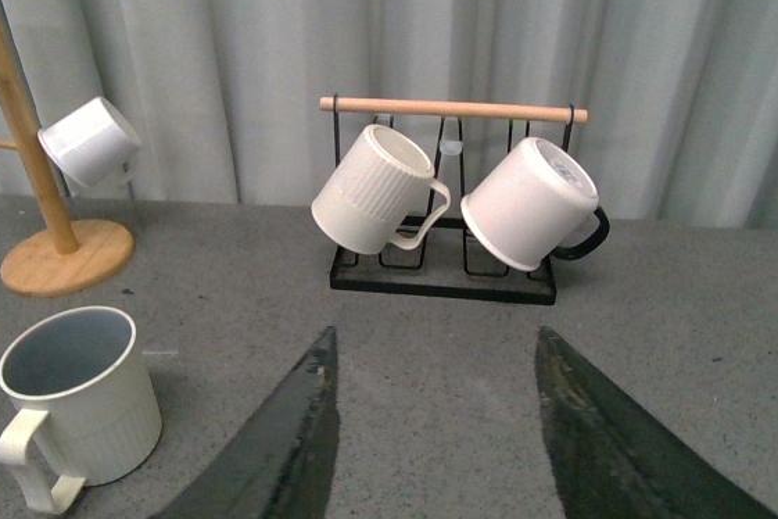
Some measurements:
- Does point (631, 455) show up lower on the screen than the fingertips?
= yes
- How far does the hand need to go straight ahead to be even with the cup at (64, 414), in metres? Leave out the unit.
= 0.148
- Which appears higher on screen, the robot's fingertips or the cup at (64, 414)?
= the robot's fingertips
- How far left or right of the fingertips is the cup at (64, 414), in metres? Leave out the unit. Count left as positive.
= 0.198
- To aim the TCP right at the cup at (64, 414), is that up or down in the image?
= down
